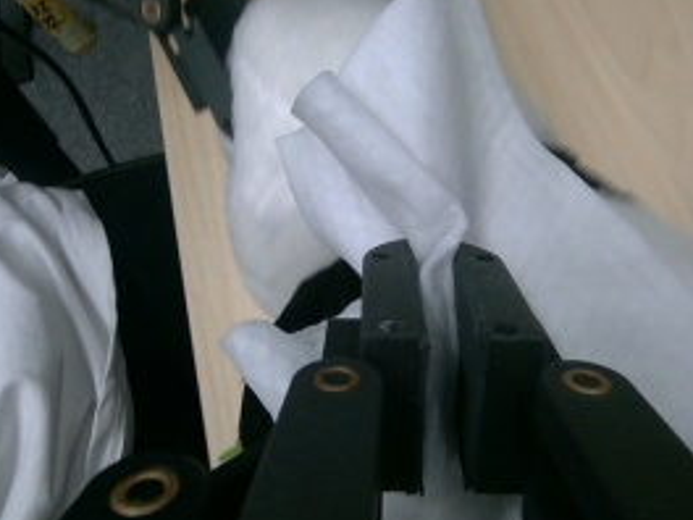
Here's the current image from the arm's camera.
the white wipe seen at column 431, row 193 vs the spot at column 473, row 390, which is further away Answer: The white wipe seen at column 431, row 193
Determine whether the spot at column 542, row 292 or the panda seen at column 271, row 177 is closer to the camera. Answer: The spot at column 542, row 292
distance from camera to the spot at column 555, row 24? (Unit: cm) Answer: 27.9 cm
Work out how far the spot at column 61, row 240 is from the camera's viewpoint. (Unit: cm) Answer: 40.1 cm
